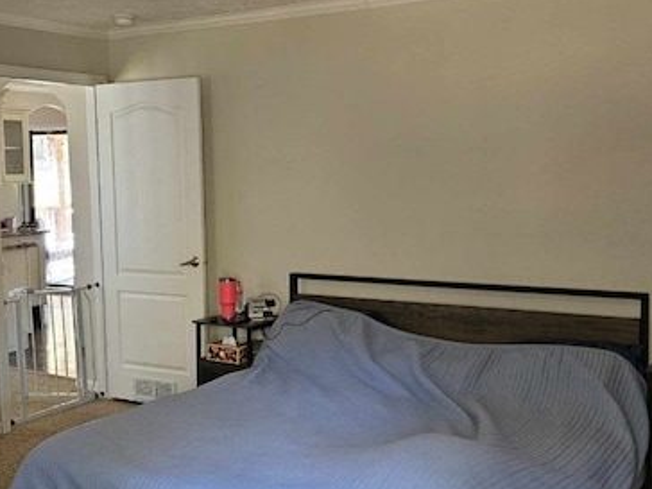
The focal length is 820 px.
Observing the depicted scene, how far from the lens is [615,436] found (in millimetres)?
3213

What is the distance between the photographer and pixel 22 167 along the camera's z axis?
7.21m

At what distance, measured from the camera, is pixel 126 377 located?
527cm

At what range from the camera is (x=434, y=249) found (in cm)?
425

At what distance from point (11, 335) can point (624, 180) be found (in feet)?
15.0

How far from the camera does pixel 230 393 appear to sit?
3651mm

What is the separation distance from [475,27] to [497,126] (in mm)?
495

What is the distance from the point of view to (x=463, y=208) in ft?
13.6

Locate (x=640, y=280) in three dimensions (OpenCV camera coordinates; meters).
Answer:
(1.41, 0.16, 3.76)

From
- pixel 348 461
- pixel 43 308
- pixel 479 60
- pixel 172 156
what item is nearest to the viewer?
pixel 348 461

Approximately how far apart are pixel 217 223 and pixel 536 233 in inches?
77.3

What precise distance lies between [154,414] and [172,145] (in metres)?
2.09

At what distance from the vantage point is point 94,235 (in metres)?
5.31

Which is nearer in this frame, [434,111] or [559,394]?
[559,394]

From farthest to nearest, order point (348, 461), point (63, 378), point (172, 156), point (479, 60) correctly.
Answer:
point (63, 378) > point (172, 156) > point (479, 60) > point (348, 461)

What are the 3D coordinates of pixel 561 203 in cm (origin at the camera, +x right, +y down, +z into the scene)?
(111, -19, 391)

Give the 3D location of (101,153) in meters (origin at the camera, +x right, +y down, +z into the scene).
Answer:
(-1.44, -0.59, 5.19)

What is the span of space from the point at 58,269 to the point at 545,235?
5.53 m

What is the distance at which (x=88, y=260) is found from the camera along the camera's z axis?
538 centimetres

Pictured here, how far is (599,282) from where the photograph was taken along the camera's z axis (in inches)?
152

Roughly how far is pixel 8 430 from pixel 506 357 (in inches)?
114

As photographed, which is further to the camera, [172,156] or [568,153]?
[172,156]

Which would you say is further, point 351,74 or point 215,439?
point 351,74
